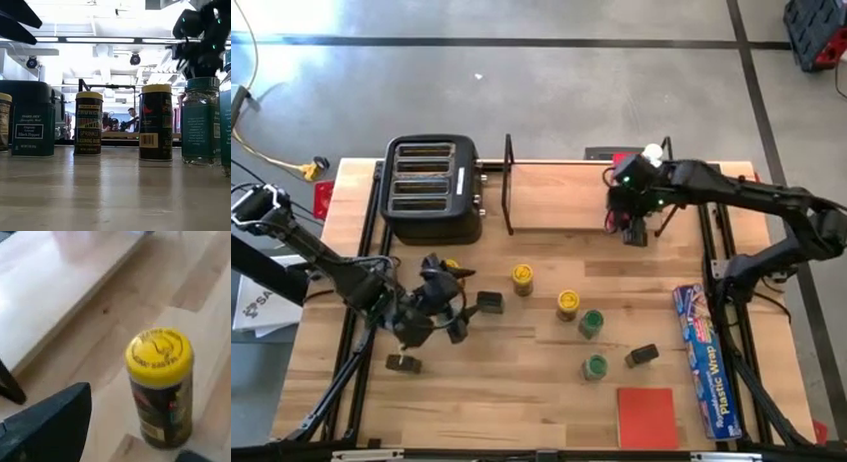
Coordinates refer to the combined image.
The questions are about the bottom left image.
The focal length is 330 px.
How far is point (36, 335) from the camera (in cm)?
35.0
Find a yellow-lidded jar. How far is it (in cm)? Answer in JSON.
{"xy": [158, 387], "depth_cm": 22.8}
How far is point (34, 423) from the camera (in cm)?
7.5
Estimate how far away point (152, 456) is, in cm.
29.4
